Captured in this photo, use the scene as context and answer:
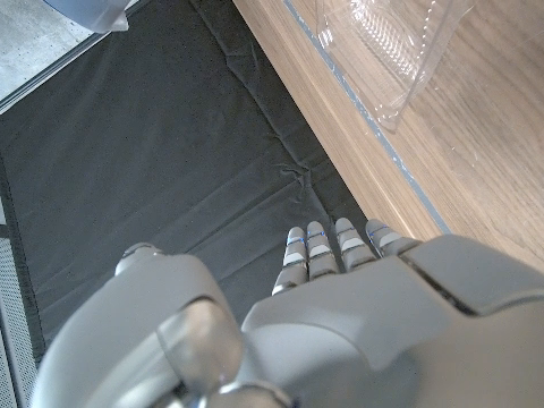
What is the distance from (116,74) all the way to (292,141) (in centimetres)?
60.9

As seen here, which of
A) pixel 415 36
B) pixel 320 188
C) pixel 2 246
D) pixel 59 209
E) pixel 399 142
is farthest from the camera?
pixel 2 246

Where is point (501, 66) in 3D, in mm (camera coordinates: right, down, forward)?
(144, -79, 151)

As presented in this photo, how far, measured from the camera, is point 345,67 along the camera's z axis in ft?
0.865

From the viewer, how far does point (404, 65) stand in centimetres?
22.2

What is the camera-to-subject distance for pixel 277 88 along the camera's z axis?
68.7cm

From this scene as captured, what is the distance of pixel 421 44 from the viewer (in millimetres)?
195

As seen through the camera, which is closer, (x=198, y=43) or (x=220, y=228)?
(x=220, y=228)

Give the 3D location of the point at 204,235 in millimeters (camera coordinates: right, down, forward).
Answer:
(-164, 71, 632)

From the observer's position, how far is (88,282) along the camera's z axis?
668mm

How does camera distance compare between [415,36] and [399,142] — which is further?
[399,142]

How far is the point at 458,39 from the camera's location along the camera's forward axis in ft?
0.553

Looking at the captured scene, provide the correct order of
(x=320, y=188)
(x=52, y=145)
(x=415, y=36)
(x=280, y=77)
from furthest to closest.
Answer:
1. (x=52, y=145)
2. (x=280, y=77)
3. (x=320, y=188)
4. (x=415, y=36)

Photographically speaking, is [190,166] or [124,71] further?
[124,71]

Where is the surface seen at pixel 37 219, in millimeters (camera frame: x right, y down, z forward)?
(-655, 40, 752)

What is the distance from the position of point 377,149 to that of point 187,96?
1.931 feet

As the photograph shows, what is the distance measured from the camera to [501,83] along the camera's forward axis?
0.155m

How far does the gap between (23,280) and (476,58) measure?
1003 millimetres

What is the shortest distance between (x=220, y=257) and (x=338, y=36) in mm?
485

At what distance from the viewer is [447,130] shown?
0.217 metres

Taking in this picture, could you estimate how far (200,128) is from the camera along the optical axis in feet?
2.328

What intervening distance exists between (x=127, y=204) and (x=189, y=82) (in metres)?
0.362

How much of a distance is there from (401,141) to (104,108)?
0.852 metres
